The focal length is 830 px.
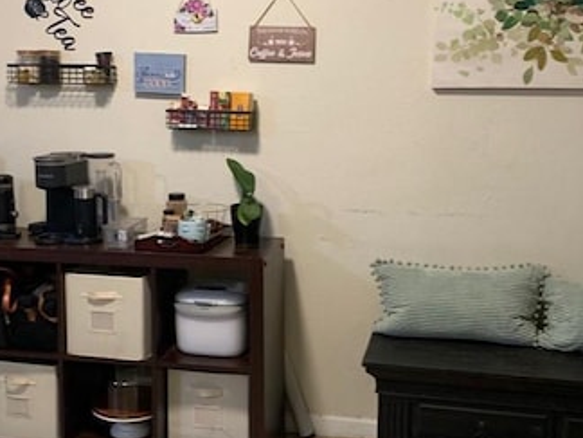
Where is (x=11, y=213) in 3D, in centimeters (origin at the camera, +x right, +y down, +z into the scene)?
(-102, -2, 299)

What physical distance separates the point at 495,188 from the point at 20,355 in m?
1.74

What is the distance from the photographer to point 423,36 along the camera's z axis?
2851 mm

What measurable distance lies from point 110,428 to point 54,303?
0.50m

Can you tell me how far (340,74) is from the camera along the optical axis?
9.56 ft

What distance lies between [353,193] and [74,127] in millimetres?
1080

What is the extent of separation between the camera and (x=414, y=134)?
2904 millimetres

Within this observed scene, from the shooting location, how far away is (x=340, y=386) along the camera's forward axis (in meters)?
3.11

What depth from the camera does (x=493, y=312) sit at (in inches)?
107

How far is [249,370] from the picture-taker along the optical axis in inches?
106

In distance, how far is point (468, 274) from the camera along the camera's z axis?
280cm

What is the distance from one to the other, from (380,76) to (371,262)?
656 mm

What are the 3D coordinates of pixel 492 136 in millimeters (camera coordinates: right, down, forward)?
(683, -283, 2862)

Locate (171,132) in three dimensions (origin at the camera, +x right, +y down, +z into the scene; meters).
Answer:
(-0.44, -0.32, 3.04)

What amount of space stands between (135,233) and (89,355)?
0.45 meters

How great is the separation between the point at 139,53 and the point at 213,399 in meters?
1.26

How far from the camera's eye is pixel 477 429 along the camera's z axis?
259cm

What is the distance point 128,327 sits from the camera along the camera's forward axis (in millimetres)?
2754
